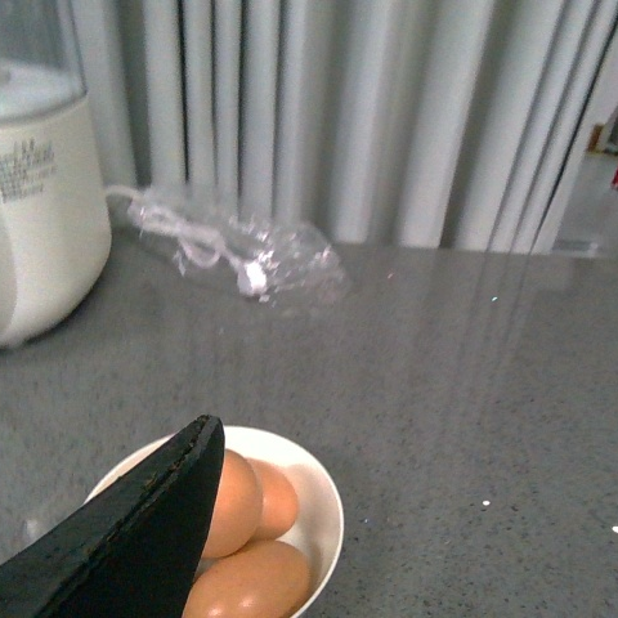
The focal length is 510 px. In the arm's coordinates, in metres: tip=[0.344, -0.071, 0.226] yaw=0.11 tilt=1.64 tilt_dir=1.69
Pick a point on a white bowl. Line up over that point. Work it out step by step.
White bowl: pixel (323, 509)
Where the gripper would land: below the image
Error right in the image ≈ -0.020 m
Error up in the image ≈ 0.109 m
Image right, in the arm's axes = (cos(yaw), sin(yaw)) = (cos(0.11), sin(0.11)) = (0.994, 0.110)
Image up, in the arm's axes = (-sin(yaw), cos(yaw)) = (-0.110, 0.994)
Move = error right * image right + error up * image up = -0.020 * (0.994, 0.110) + 0.109 * (-0.110, 0.994) = (-0.032, 0.106) m
New position = tip + move = (0.344, -0.071) + (-0.032, 0.106) = (0.312, 0.035) m
Distance to move = sqrt((-0.032)^2 + 0.106^2) = 0.111 m
Already lined up (within 0.02 m)? 0.111 >= 0.02, so no
